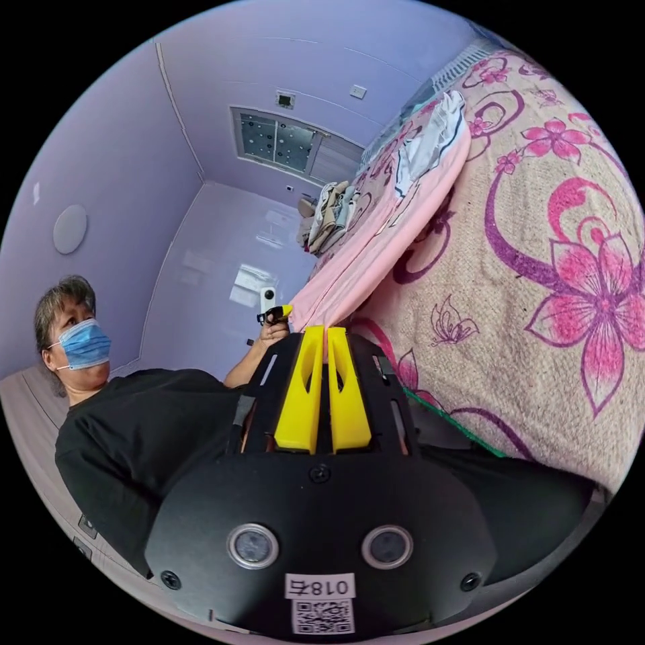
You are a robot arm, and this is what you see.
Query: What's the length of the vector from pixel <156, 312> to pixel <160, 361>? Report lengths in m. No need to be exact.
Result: I'd say 0.8 m.
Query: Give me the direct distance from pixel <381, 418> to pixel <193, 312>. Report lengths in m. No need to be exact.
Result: I get 3.1 m.
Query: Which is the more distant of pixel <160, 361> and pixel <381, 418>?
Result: Pixel <160, 361> is further away.
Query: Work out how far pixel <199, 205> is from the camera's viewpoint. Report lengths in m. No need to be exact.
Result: I'd estimate 2.3 m.
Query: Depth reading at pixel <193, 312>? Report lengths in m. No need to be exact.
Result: 2.5 m.
